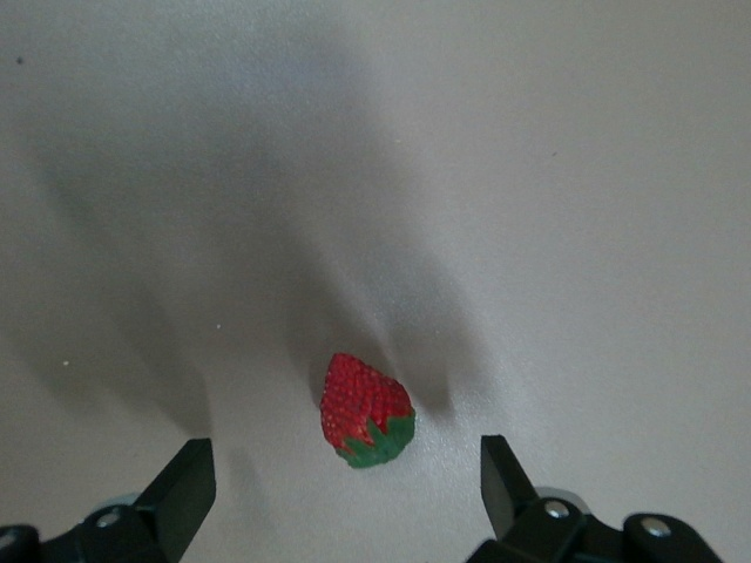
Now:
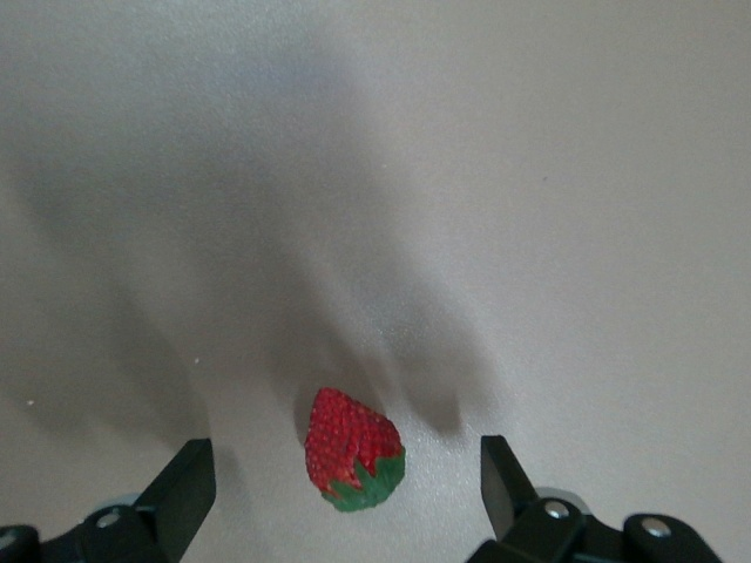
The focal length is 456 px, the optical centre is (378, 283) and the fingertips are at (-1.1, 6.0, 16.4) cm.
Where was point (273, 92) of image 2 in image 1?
[291, 68]
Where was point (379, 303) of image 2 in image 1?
[391, 273]
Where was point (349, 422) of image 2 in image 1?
[362, 384]
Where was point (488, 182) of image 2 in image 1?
[498, 157]
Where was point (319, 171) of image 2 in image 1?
[335, 146]
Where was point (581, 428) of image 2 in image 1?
[579, 418]
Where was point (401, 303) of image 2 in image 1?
[413, 273]
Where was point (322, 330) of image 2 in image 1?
[336, 299]
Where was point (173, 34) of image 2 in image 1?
[194, 12]
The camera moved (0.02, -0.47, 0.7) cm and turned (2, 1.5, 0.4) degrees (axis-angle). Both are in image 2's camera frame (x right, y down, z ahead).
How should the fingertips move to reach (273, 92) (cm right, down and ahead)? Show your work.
In image 1: (291, 68)
Lens distortion: small
Corrected for the turn = (291, 68) rotated by (-2, -1.5, -0.4) degrees = (279, 87)
Disparity in x = 279 - 273 = 6 px, too small to triangulate
Depth ≈ 15.3 cm
Right of the camera = (x - centre x) × depth / focal length = (273 - 378) × 15.3 / 456 = -3.5 cm
Down from the camera = (y - centre y) × depth / focal length = (92 - 283) × 15.3 / 456 = -6.4 cm
From the fingertips = (right, down, depth) - fingertips = (-3.5, -6.4, 15.3) - (-1.1, 6.0, 16.4) = (-2.4, -12.4, -1.1) cm
Would the fingertips close on that exact spot? no
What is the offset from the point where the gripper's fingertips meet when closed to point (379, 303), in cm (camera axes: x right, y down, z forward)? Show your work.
In image 1: (391, 273)
Lens distortion: small
Corrected for the turn = (391, 273) rotated by (-2, -1.5, -0.4) degrees = (379, 289)
Disparity in y = 289 - 303 = -14 px
Pixels from centre = 289 - 283 = 6 px
Depth = (focal length × move down - pixels from centre × move ahead) / disparity = (456 × (-0.47) - 6 × 0.7) / (-14) = (-214.32 - 4.2) / (-14) = -218.52 / (-14) = 15.6 cm
Right of the camera = (x - centre x) × depth / focal length = (379 - 378) × 15.6 / 456 = 0.0 cm
Down from the camera = (y - centre y) × depth / focal length = (303 - 283) × 15.6 / 456 = 0.7 cm
From the fingertips = (right, down, depth) - fingertips = (0.0, 0.7, 15.6) - (-1.1, 6.0, 16.4) = (1.1, -5.3, -0.8) cm
Would the fingertips close on that exact spot? no
